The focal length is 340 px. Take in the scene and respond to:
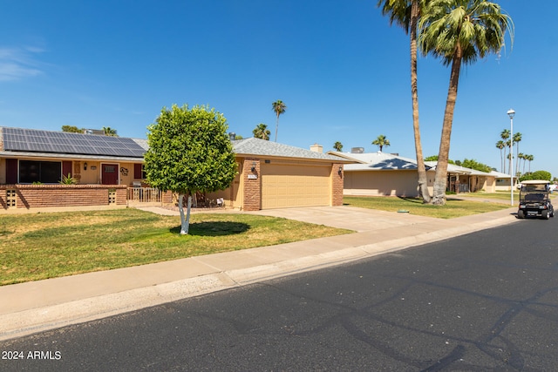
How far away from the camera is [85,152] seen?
19938 millimetres

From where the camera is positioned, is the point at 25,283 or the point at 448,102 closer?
the point at 25,283

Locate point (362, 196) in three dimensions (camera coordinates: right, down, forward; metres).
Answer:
(8.74, 1.10, 36.22)

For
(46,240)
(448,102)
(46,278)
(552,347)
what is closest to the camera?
(552,347)

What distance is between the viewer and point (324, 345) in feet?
12.9

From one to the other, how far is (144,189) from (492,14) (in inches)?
968

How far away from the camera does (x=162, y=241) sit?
364 inches

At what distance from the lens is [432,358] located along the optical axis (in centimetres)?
364

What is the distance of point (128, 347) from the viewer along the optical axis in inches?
152

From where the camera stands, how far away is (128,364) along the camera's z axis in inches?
138

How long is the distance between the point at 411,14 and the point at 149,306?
88.5ft

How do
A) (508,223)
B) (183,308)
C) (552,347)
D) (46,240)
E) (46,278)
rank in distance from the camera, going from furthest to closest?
(508,223) → (46,240) → (46,278) → (183,308) → (552,347)

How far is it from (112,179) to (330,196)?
13637 millimetres

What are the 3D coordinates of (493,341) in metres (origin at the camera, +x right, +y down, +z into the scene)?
(2.50, 1.81, 4.01)

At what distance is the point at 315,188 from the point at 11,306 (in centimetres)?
1729

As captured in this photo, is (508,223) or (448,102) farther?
(448,102)

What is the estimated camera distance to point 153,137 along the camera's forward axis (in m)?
9.19

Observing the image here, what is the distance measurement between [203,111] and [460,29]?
2093 cm

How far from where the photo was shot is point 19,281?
5770 mm

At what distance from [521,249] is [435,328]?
7100 mm

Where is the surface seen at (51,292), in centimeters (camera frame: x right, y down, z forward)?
(-353, 165, 534)

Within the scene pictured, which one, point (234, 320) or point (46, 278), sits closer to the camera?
point (234, 320)

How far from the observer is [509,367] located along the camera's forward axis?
3467 mm
